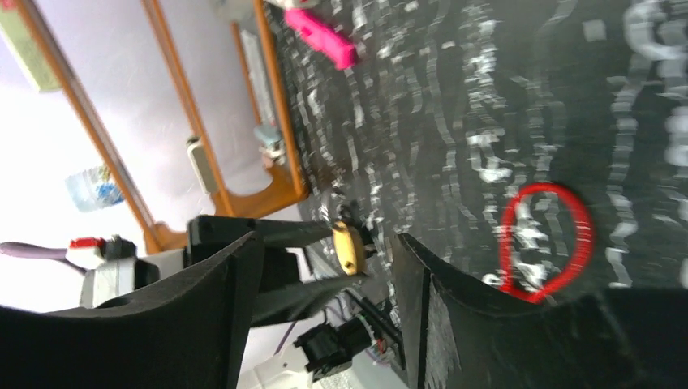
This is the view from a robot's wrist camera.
estimated depth of the padlock at 349,247	25.7 centimeters
estimated 3D distance, the padlock at 349,247 to the surface at 427,81	15.4 centimeters
depth of the surface at 658,109	16.6 centimeters
the surface at 398,219 depth estimate	42.8 centimeters
the surface at 574,174 z-depth	21.4 centimeters
